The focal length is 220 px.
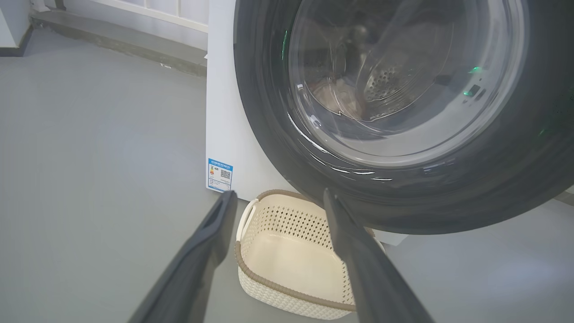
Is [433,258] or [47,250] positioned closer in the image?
[47,250]

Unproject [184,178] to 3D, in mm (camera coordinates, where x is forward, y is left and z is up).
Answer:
(634, 296, -65)

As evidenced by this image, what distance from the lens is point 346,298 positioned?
461mm

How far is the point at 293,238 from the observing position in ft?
1.877

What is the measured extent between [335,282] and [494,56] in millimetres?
539

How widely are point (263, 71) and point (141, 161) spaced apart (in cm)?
50.1

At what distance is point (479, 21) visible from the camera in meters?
0.305

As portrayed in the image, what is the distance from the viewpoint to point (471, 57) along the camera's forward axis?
0.336 meters

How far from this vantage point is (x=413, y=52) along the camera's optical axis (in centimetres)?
36.4

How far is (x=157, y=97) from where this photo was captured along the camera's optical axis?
2.702 feet

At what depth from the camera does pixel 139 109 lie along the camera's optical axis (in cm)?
76.5

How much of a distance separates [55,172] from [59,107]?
29.7 cm

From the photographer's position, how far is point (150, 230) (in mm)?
496

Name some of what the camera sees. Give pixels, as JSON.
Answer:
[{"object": "soft cream-coloured fabric", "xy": [336, 96]}]

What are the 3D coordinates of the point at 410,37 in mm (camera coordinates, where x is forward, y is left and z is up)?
(351, -205, 196)

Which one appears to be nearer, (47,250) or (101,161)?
(47,250)

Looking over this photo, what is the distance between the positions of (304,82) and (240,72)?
117mm
